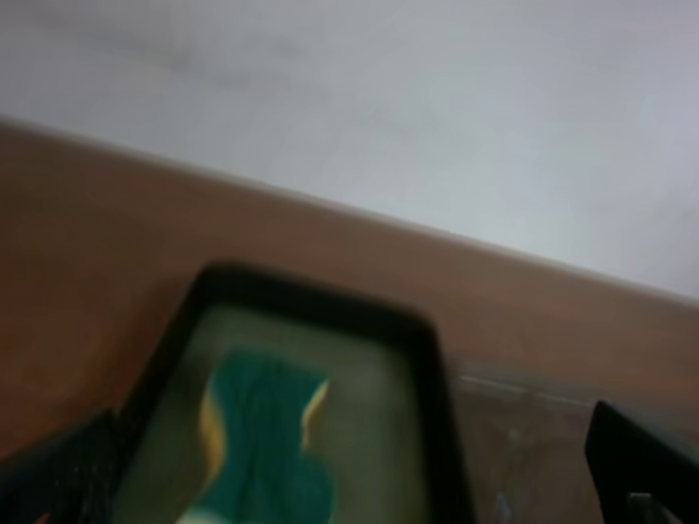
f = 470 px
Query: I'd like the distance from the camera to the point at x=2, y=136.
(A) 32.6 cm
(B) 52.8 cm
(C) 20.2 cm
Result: B
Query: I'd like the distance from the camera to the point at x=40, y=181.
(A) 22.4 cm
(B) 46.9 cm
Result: B
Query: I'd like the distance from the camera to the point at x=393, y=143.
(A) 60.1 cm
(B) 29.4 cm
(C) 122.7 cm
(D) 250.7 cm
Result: A
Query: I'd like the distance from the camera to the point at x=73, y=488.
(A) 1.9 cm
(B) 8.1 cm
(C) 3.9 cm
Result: B
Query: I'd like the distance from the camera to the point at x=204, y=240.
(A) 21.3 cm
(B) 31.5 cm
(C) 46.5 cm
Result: C
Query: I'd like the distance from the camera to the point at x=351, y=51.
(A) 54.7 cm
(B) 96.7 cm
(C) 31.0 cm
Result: A
